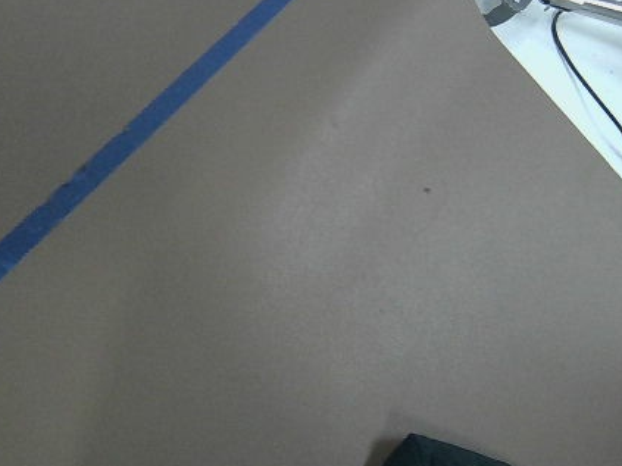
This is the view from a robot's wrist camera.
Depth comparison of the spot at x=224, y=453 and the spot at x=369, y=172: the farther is the spot at x=369, y=172.
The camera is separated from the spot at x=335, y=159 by 13.0 inches.
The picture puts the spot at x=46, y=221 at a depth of 10.1 inches.
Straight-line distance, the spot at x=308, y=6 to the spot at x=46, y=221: 6.8 inches.
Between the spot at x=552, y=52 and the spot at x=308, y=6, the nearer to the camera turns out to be the spot at x=308, y=6.
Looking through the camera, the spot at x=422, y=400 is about 12.7 inches away.
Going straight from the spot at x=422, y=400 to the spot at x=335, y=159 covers 4.7 inches.
